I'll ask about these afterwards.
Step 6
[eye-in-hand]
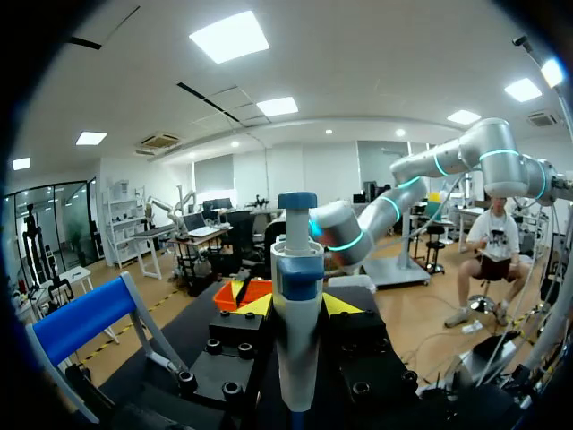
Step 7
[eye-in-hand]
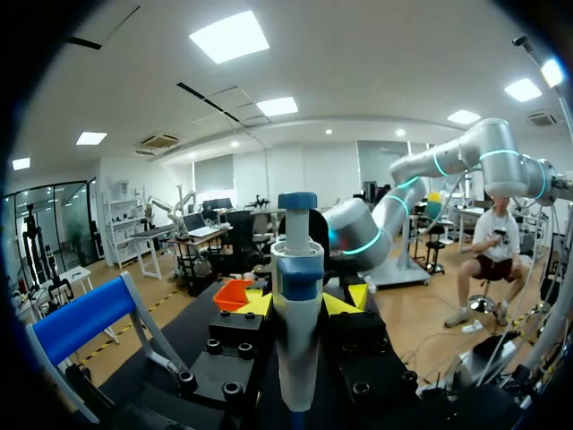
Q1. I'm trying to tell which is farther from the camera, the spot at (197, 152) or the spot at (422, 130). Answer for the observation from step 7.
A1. the spot at (197, 152)

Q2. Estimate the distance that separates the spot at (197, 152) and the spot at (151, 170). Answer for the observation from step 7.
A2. around 1.50 m

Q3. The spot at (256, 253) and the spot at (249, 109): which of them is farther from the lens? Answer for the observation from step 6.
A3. the spot at (249, 109)

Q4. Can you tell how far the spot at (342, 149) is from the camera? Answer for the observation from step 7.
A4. around 4.92 m

